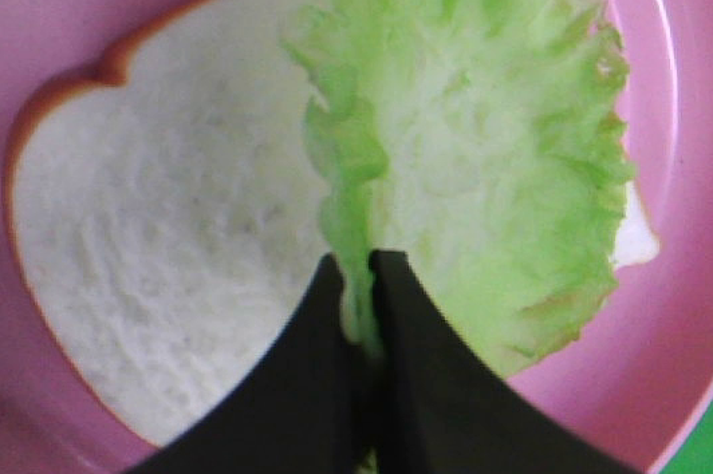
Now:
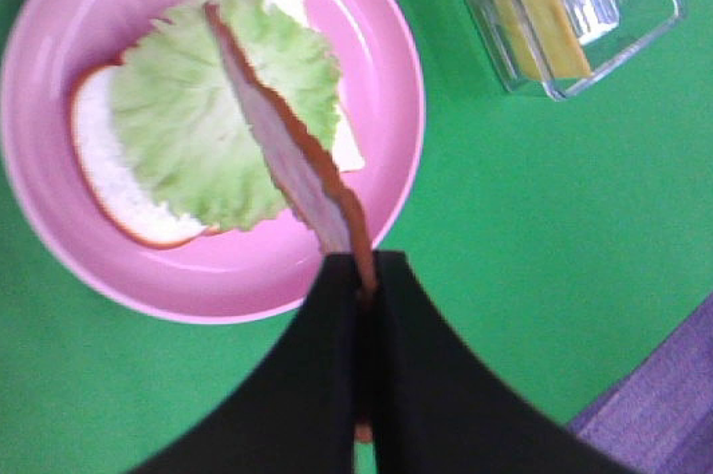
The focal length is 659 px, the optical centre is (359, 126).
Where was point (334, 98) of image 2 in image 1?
[613, 123]
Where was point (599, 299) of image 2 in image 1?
out of view
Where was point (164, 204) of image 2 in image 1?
hidden
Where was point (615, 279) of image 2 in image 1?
out of view
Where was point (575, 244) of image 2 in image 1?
out of view
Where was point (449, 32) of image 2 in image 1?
out of view
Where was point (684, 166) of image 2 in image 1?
out of view
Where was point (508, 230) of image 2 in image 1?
out of view
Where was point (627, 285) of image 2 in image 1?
out of view
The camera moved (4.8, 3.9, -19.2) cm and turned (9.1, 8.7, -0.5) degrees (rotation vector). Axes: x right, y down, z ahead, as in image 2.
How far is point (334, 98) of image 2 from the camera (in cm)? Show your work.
In image 1: (613, 123)
Lens distortion: small
With the camera's turn undone = (613, 123) rotated by (-9.1, -8.7, 0.5) degrees = (505, 228)
Shift in x = 505 − 334 = 171 px
Pixels from centre = 505 − 359 = 146 px
Depth = (focal length × move right − pixels from centre × move ahead) ÷ shift = (659 × 4.8 − 146 × (-19.2)) ÷ 171 = (3163.2 − (-2803.2)) ÷ 171 = 5966.4 ÷ 171 = 34.9 cm
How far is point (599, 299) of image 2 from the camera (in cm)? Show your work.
In image 1: out of view, so can't triangulate
Depth by eye ≈ 47.7 cm
